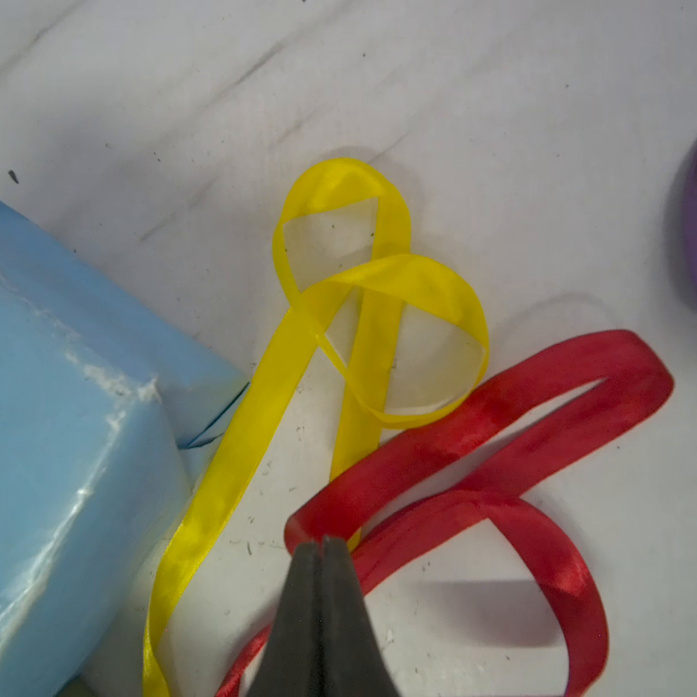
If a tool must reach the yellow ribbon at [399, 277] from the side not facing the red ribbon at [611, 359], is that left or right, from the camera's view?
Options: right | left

left

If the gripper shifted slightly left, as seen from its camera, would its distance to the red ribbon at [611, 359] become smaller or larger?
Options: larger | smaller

larger

